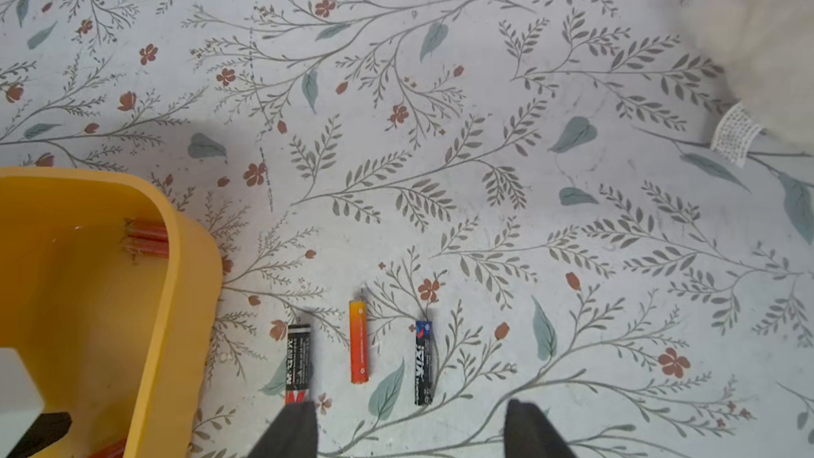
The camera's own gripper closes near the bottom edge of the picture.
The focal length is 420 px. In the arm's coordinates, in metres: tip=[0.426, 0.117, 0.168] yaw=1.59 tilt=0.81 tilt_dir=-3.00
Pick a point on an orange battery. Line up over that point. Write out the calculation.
Orange battery: pixel (358, 317)
Spot straight below the gripper: (447, 381)
Offset right in the image ≈ -0.051 m
Offset up in the image ≈ 0.034 m
Image right, in the arm's axes = (cos(yaw), sin(yaw)) = (cos(1.59), sin(1.59)) = (-0.019, 1.000)
Image up, in the arm's axes = (-sin(yaw), cos(yaw)) = (-1.000, -0.019)
Move = offset right × image right + offset up × image up = -0.051 × (-0.019, 1.000) + 0.034 × (-1.000, -0.019) = (-0.033, -0.052) m
Target = tip + move = (0.426, 0.117) + (-0.033, -0.052) = (0.393, 0.065) m
Distance to move = √((-0.033)² + (-0.052)²) = 0.062 m
Lined up already (within 0.02 m)? 0.062 ≥ 0.02, so no
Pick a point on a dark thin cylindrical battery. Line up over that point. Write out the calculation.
Dark thin cylindrical battery: pixel (424, 381)
Spot straight below the gripper: (447, 381)
Offset right in the image ≈ -0.012 m
Offset up in the image ≈ 0.001 m
Image right, in the arm's axes = (cos(yaw), sin(yaw)) = (cos(1.59), sin(1.59)) = (-0.019, 1.000)
Image up, in the arm's axes = (-sin(yaw), cos(yaw)) = (-1.000, -0.019)
Move = offset right × image right + offset up × image up = -0.012 × (-0.019, 1.000) + 0.001 × (-1.000, -0.019) = (-0.001, -0.012) m
Target = tip + move = (0.426, 0.117) + (-0.001, -0.012) = (0.425, 0.105) m
Distance to move = √((-0.001)² + (-0.012)²) = 0.012 m
Lined up already (within 0.02 m)? 0.012 < 0.02, so yes
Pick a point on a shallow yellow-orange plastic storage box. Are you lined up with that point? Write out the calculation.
Shallow yellow-orange plastic storage box: pixel (20, 273)
Spot straight below the gripper: (447, 381)
Offset right in the image ≈ -0.282 m
Offset up in the image ≈ 0.059 m
Image right, in the arm's axes = (cos(yaw), sin(yaw)) = (cos(1.59), sin(1.59)) = (-0.019, 1.000)
Image up, in the arm's axes = (-sin(yaw), cos(yaw)) = (-1.000, -0.019)
Move = offset right × image right + offset up × image up = -0.282 × (-0.019, 1.000) + 0.059 × (-1.000, -0.019) = (-0.054, -0.283) m
Target = tip + move = (0.426, 0.117) + (-0.054, -0.283) = (0.372, -0.166) m
Distance to move = √((-0.054)² + (-0.283)²) = 0.288 m
Lined up (within 0.02 m)? 0.288 ≥ 0.02, so no
